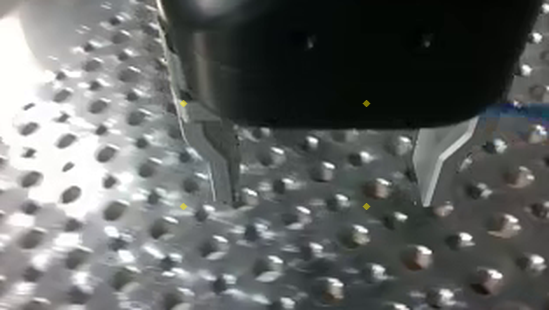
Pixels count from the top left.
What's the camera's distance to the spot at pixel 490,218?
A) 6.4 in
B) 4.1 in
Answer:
A
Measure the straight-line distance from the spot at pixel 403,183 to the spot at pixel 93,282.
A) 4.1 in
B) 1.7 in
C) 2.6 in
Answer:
A
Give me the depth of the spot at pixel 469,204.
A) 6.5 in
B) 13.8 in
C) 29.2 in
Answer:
A
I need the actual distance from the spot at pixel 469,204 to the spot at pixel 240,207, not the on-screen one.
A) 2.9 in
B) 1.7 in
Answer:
A
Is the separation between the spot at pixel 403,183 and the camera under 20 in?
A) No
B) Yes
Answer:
B
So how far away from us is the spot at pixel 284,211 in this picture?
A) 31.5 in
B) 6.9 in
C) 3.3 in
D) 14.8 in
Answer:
B
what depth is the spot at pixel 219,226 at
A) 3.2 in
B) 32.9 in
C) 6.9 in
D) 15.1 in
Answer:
C
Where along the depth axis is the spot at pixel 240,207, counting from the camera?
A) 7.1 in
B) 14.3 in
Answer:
A
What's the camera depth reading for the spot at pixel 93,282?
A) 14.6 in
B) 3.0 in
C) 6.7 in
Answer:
C
